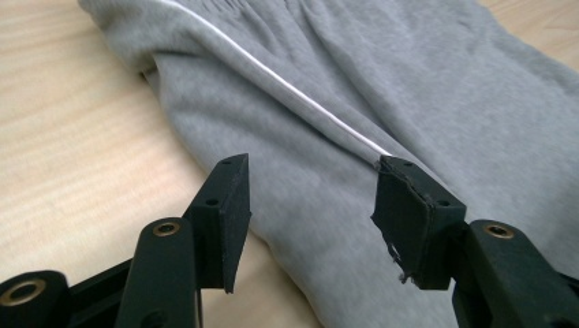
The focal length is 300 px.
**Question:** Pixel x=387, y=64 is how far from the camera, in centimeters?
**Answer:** 21.5 cm or so.

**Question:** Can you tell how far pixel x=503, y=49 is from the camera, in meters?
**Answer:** Maybe 0.267 m.

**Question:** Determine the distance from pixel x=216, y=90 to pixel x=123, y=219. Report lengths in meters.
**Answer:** approx 0.076 m

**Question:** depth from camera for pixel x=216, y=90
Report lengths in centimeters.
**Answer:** Looks like 15.1 cm.

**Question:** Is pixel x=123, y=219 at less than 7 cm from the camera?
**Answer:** No

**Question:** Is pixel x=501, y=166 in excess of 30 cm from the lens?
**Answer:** No

